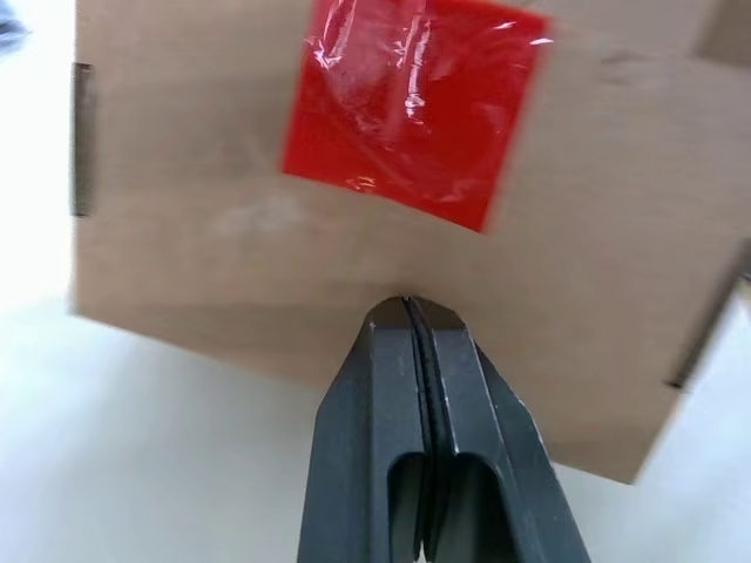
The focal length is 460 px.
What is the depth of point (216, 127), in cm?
9.1
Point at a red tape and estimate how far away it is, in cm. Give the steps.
Location: (410, 104)
Edge pixels: (301, 60), (517, 126)
Apparent size = √((517 - 301)² + (126 - 60)²) = 226 px
Actual size ≈ 4.1 cm
Distance = focal length · actual size / apparent size = 460 · 4.1 / 226 = 8.3 cm
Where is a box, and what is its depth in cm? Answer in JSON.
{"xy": [211, 211], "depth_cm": 9.4}
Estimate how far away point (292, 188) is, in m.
0.091
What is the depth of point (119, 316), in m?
0.100
